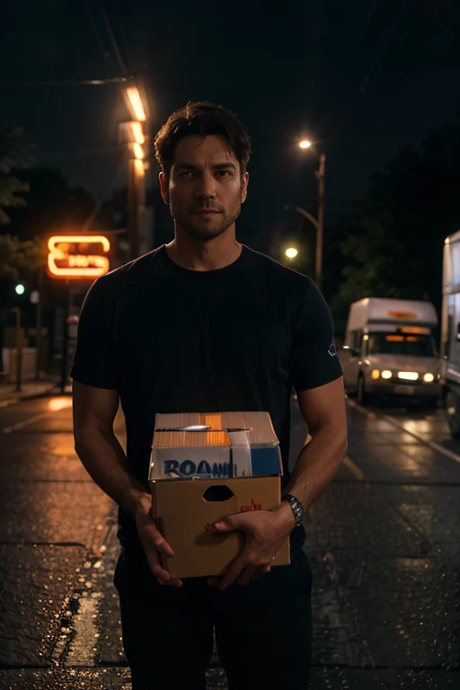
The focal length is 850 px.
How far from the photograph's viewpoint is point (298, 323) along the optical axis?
2.53 metres

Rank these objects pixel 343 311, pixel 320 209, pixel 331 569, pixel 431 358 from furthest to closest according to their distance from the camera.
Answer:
1. pixel 343 311
2. pixel 320 209
3. pixel 431 358
4. pixel 331 569

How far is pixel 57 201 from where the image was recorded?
60844 mm

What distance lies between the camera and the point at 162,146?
103 inches

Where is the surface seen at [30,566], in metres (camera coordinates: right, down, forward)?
(-1.42, 1.58, 6.08)

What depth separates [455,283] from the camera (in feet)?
52.3

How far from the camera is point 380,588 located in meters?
5.66

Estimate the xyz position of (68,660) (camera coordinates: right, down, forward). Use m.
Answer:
(-0.82, 1.60, 4.32)

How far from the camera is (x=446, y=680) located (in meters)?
4.14

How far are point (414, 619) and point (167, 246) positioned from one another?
3.31m

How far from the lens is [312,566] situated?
20.2 feet

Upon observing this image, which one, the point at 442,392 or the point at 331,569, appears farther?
the point at 442,392

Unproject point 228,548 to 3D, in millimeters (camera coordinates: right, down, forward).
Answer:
(-4, 536, 2248)

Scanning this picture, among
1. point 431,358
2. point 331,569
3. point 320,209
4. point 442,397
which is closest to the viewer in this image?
point 331,569

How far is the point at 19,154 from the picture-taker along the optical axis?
24906 millimetres

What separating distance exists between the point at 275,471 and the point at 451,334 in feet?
46.3

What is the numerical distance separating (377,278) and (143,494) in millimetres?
36196

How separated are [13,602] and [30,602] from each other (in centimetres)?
10

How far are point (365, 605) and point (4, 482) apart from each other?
5.25 m

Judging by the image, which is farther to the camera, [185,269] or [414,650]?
[414,650]

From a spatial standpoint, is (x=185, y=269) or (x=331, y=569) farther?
(x=331, y=569)

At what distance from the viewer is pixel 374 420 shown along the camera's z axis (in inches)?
706

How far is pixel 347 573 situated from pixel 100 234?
28.3 meters
